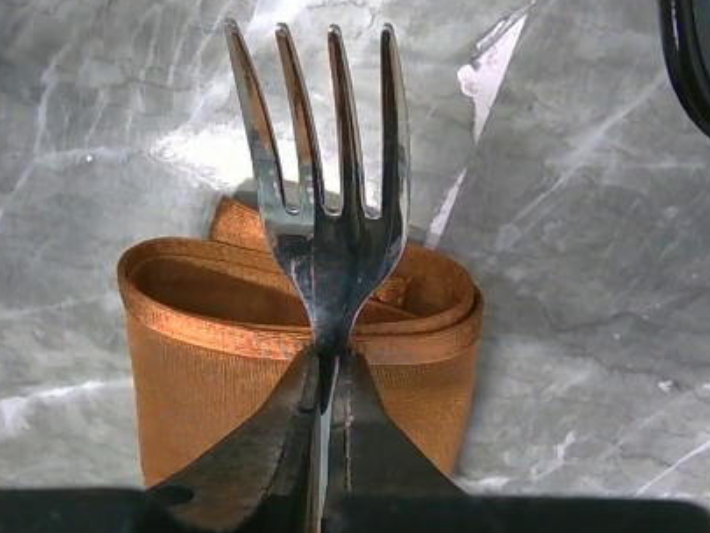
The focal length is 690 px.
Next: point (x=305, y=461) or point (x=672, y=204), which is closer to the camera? point (x=305, y=461)
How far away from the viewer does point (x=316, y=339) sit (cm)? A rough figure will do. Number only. 14
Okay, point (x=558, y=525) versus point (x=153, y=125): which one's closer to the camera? point (x=558, y=525)
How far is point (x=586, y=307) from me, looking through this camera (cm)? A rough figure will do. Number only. 17
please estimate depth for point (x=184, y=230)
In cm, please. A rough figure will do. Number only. 19
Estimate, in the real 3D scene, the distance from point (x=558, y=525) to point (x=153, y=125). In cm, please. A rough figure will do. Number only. 17
